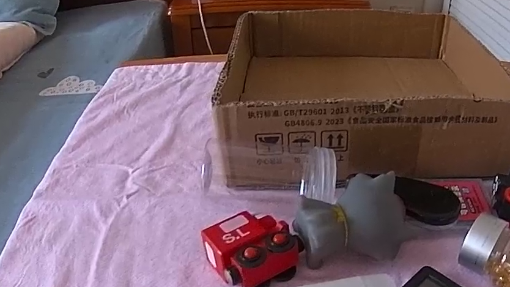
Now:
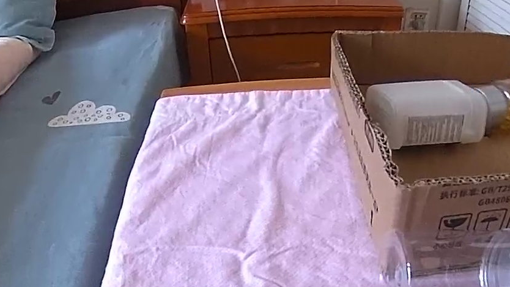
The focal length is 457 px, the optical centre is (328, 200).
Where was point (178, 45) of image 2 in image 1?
[165, 34]
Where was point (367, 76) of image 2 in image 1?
[274, 49]
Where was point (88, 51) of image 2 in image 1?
[83, 36]
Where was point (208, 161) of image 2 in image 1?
[134, 111]
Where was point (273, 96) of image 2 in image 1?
[201, 66]
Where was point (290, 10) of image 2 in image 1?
[266, 3]
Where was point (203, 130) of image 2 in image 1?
[138, 90]
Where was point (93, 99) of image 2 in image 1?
[79, 74]
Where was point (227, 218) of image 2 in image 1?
[131, 147]
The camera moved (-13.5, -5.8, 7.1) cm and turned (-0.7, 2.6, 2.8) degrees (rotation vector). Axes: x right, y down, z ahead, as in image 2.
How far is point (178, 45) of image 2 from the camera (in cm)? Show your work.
Match in image 1: (165, 34)
Lens distortion: too large to triangulate
Depth by eye ≈ 91.1 cm
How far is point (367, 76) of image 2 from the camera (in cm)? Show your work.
Match in image 1: (274, 49)
Lens distortion: too large to triangulate
Depth by eye ≈ 45.4 cm
